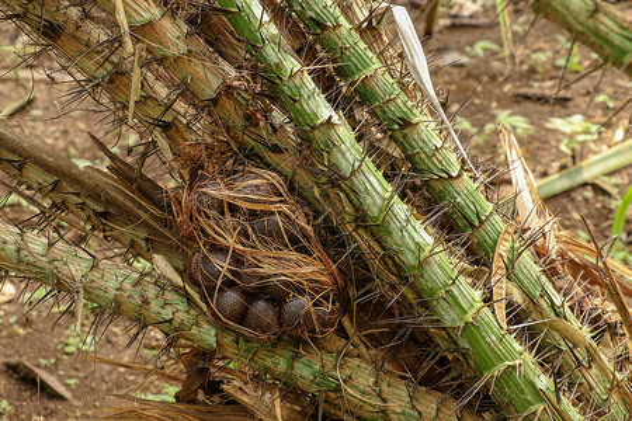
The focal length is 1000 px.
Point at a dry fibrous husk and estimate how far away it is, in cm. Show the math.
Location: (257, 254)
Opposite edges: (198, 171), (313, 334)
Apparent size = √((313 - 198)² + (334 - 171)²) = 199 px
True size ≈ 26.9 cm
Distance from the camera = focal length · true size / apparent size = 1000 · 26.9 / 199 = 135.2 cm
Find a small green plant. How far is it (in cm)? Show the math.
Location: (573, 131)
Opposite edges: (545, 127), (598, 135)
Apparent size = √((598 - 545)² + (135 - 127)²) = 54 px
True size ≈ 13.0 cm
Distance from the camera = focal length · true size / apparent size = 1000 · 13.0 / 54 = 240.7 cm
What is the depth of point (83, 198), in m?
1.457
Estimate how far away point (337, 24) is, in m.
1.380
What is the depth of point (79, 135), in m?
2.510
